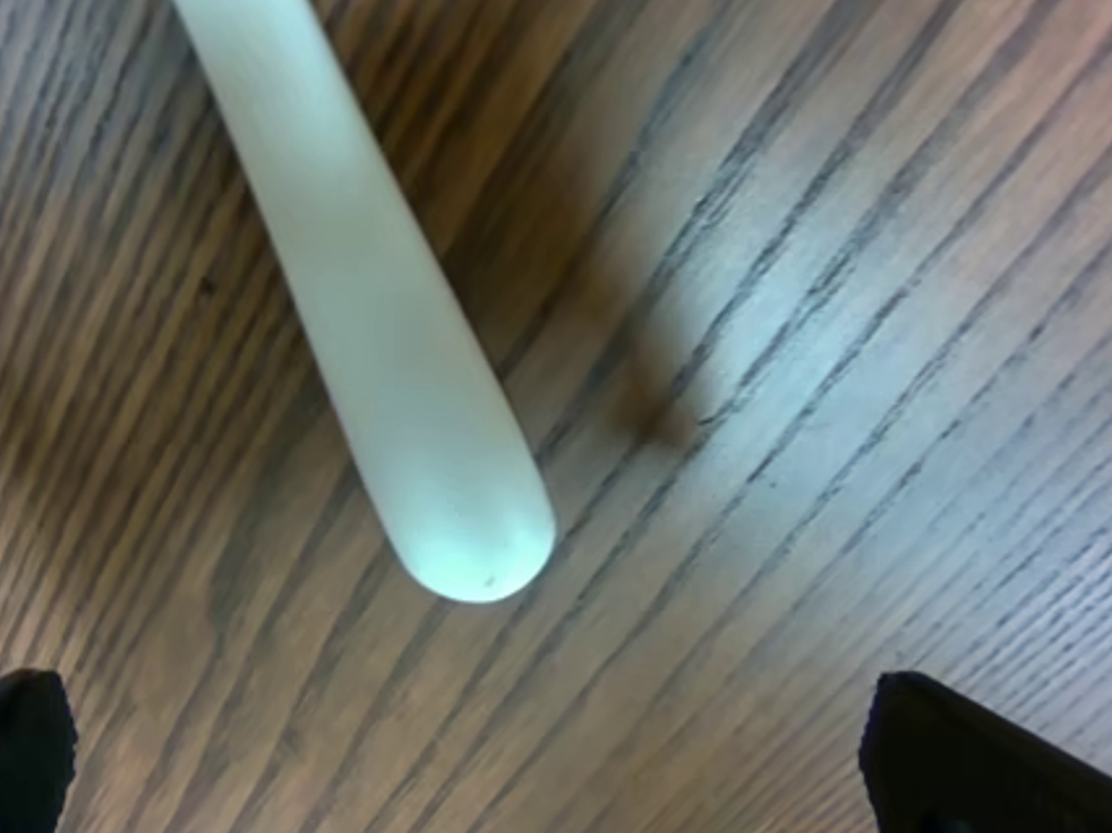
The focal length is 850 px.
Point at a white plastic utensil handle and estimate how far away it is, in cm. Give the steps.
Pixel: (437, 440)
Opposite edges: (291, 286), (420, 229)
Size in pixels = √((420 − 291)² + (286 − 229)²) = 141 px
Physical size ≈ 1.6 cm
Distance from the camera = focal length × physical size ÷ size in pixels = 850 × 1.6 ÷ 141 = 9.6 cm
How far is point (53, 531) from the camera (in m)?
0.117
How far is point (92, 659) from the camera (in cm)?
12.9
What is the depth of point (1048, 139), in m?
0.101
